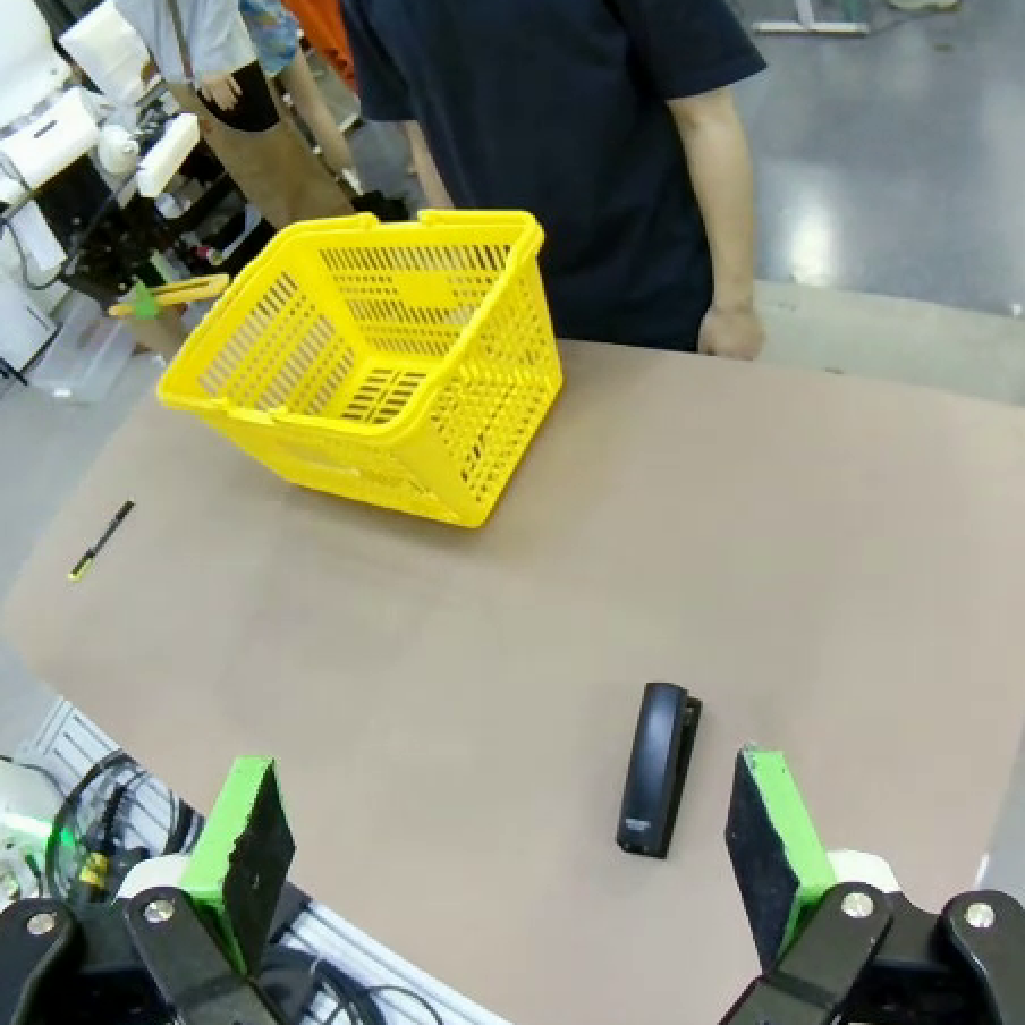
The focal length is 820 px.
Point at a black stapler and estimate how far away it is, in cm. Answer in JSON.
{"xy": [667, 710], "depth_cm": 53.7}
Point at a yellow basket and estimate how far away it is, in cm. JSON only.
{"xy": [375, 359], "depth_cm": 94.8}
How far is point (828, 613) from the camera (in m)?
0.581
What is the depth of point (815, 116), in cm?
243.8
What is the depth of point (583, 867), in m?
0.550
